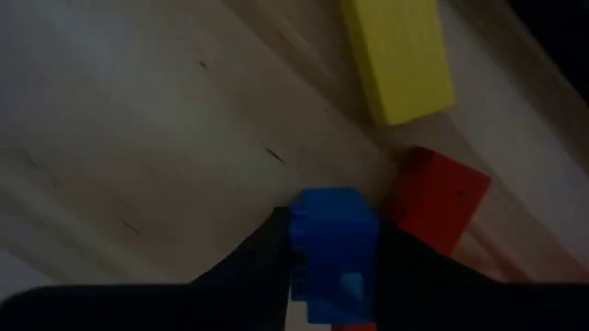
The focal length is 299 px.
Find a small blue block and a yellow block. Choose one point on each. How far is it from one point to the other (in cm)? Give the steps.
Small blue block: at (333, 231), depth ≈ 8.0 cm
Yellow block: at (398, 55), depth ≈ 9.0 cm
Offset in the image plane ≈ 5.5 cm
Depth offset = 9.0 − 8.0 = 1.0 cm
Distance = √(offset in the image plane² + depth offset²) = √(5.5² + 1.0²) = 5.6 cm
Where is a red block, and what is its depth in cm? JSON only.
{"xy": [441, 194], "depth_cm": 10.1}
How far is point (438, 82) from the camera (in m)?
0.092
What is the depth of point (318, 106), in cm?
10.4
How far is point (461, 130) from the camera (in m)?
0.112
